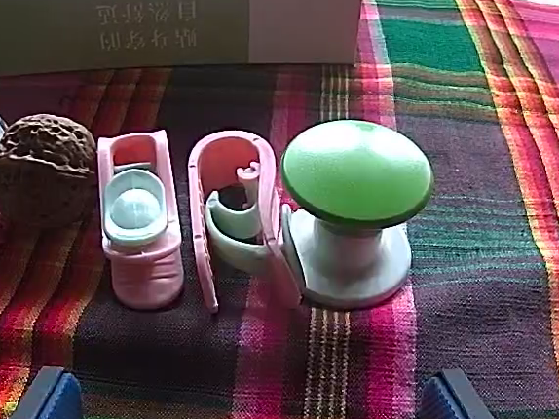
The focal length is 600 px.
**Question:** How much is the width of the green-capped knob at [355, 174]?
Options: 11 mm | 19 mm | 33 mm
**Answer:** 33 mm

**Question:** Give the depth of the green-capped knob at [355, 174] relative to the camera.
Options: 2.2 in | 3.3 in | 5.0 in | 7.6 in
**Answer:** 5.0 in

